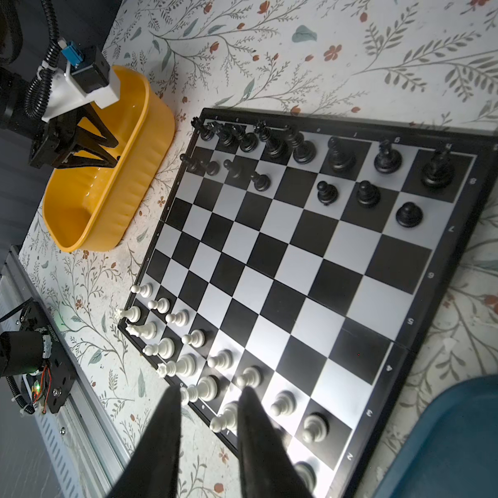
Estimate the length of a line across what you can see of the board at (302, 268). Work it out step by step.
Physical size ≈ 27.4 cm
Endpoints: (165, 206), (428, 325)
Apparent size = √((428 − 165)² + (325 − 206)²) = 289 px
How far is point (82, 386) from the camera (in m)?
0.404
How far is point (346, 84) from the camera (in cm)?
26.3
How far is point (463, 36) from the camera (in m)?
0.215
